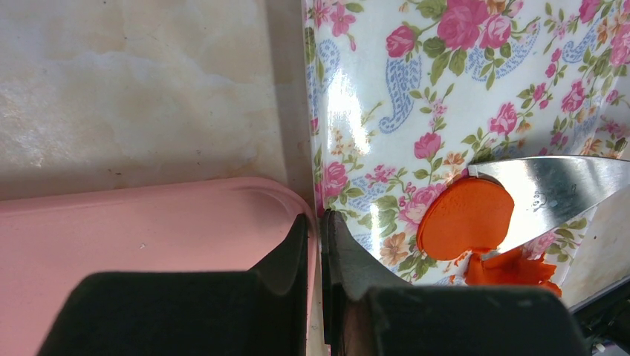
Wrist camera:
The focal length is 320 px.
Tell me if the spatula located at [553, 194] is beyond 10 centimetres from the camera. yes
Tell me if the orange-red wrapper located at [461, 220] is beyond 9.2 centimetres from the camera. yes
Tell me if the point at [100, 76] is beyond 16 centimetres from the camera. no
Tell me if the floral mat located at [446, 81] is beyond 26 centimetres from the camera. no
Tell me if the pink board located at [148, 230] is beyond 6 centimetres from the camera. yes
Tell me if the point at [576, 183] is beyond 8 centimetres from the camera. yes
Which is at a greater distance from the camera, the point at [309, 110] or the point at [456, 213]? the point at [456, 213]
Tell me the distance from the viewpoint to the point at [77, 268]. Round it. Write numbers in words. thirteen centimetres
